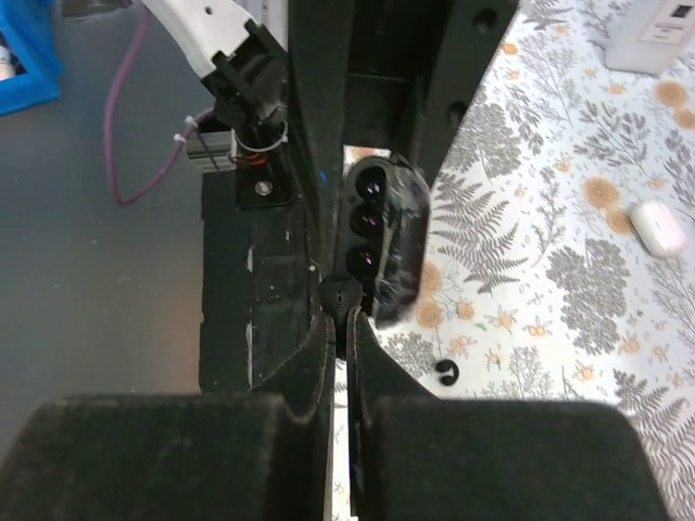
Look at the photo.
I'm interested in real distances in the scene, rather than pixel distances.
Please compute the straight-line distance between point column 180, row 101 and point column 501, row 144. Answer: ~42.0 cm
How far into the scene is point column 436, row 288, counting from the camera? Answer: 46.8 cm or so.
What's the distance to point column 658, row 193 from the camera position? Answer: Depth: 49.5 cm.
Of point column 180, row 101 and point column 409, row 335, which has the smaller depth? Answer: That's point column 409, row 335.
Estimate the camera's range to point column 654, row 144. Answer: Roughly 51.6 cm.
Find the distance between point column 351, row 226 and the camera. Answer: Its depth is about 17.6 cm.
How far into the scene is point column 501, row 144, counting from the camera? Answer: That's 52.4 cm.
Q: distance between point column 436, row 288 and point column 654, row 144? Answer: Estimated: 33.1 cm.
